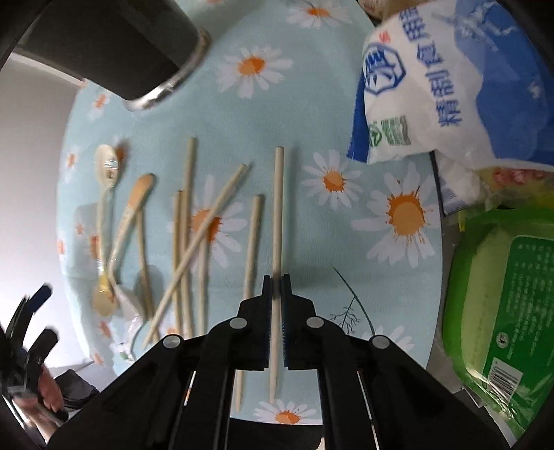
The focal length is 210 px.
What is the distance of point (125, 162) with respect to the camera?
16.1 cm

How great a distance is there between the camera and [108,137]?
0.552ft

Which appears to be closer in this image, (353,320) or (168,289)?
(353,320)

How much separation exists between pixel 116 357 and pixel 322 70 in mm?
377

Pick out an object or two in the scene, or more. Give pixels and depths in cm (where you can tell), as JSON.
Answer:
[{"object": "bench", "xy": [312, 114], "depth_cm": 12.7}, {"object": "salt bag", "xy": [447, 80]}]

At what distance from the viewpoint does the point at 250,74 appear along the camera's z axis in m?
0.134

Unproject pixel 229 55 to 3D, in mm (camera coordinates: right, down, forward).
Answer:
(-40, -153, 138)

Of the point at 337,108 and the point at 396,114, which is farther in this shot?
the point at 337,108

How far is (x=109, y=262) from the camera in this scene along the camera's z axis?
169 mm

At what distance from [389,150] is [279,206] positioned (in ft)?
0.255

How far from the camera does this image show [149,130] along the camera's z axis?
0.507 ft

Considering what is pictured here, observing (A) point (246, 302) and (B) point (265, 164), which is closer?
(A) point (246, 302)

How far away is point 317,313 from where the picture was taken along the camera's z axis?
0.131 meters

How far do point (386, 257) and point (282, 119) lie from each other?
11.4cm

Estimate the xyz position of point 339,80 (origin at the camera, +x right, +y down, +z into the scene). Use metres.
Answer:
(0.047, -0.108, 0.121)

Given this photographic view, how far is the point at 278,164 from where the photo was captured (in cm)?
13.1

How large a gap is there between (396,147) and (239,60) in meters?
0.143

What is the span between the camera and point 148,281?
0.157m
